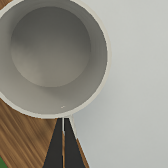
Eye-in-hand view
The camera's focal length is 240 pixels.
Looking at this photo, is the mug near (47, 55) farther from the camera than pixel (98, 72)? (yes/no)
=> yes
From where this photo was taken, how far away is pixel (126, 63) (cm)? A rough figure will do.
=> 26
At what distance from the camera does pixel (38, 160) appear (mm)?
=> 273
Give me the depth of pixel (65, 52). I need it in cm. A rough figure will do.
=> 24
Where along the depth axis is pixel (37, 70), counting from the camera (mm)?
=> 244
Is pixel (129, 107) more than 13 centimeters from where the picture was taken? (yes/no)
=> yes
